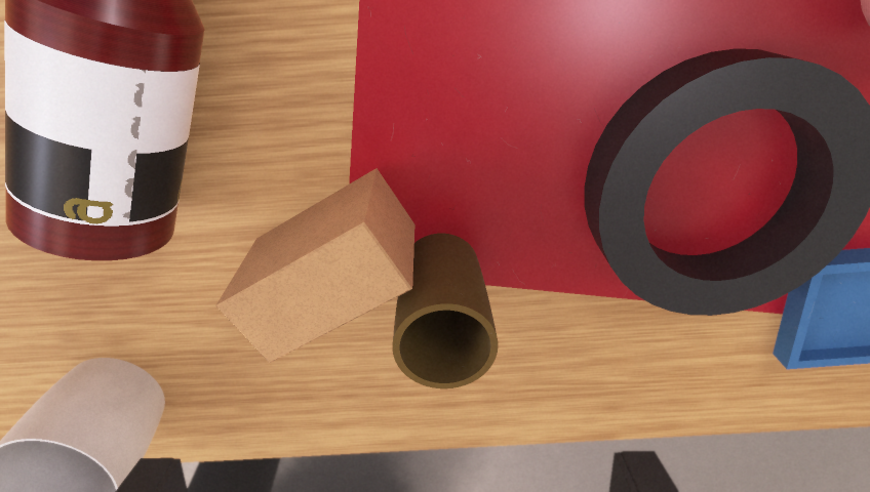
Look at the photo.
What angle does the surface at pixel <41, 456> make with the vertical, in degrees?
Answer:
2
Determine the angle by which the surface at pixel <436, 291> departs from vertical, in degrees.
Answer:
1
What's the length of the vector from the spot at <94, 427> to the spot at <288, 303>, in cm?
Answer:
12.4
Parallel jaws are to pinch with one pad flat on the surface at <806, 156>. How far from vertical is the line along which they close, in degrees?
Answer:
90
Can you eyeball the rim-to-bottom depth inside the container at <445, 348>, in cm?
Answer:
5.9
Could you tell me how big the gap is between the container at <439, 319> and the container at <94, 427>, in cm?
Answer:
14.4
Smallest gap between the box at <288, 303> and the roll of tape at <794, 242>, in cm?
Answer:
7.8
